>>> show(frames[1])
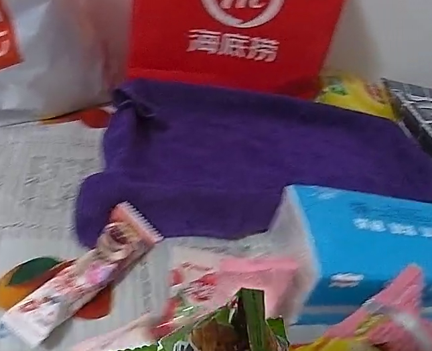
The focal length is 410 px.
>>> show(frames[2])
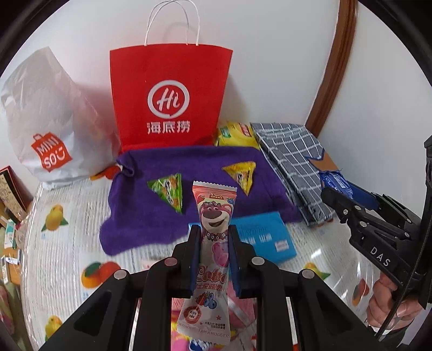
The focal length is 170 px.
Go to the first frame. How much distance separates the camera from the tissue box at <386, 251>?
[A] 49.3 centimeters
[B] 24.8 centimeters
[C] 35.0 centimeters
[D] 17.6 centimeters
[B]
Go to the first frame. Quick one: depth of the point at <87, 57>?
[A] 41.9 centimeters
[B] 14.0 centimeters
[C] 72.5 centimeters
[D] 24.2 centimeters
[A]
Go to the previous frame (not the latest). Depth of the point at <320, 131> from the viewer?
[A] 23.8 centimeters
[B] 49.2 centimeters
[B]
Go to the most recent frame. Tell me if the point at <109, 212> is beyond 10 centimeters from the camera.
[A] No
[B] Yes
[B]
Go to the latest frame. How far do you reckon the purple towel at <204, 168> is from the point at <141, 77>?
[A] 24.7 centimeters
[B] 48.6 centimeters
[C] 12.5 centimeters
[A]
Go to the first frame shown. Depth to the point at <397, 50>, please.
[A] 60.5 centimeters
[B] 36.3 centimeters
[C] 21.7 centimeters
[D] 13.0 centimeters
[A]
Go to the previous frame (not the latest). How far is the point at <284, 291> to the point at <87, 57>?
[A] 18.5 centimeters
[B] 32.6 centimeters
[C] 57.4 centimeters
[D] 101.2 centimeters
[B]
